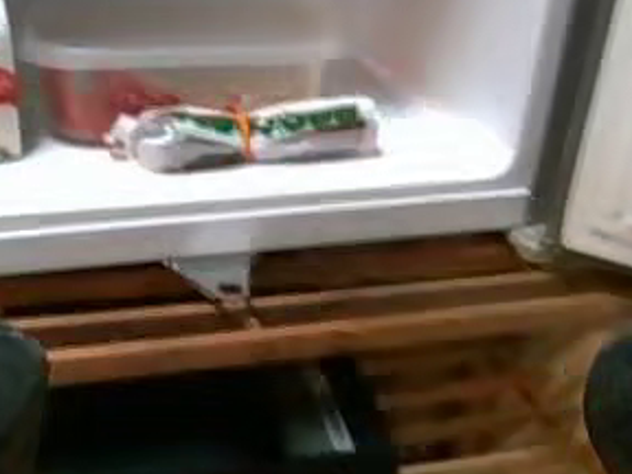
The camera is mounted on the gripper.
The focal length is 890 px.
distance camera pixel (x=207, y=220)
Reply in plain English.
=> Pixel (x=207, y=220) is at a depth of 17.9 in.
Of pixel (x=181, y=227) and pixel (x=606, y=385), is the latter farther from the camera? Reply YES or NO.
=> NO
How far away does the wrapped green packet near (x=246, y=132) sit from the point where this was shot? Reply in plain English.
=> The range from the camera to the wrapped green packet near (x=246, y=132) is 19.2 in.
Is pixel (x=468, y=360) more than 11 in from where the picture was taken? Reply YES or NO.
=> YES
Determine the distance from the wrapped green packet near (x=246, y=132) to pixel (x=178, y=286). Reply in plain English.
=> The segment joining the wrapped green packet near (x=246, y=132) and pixel (x=178, y=286) has a length of 3.7 in.
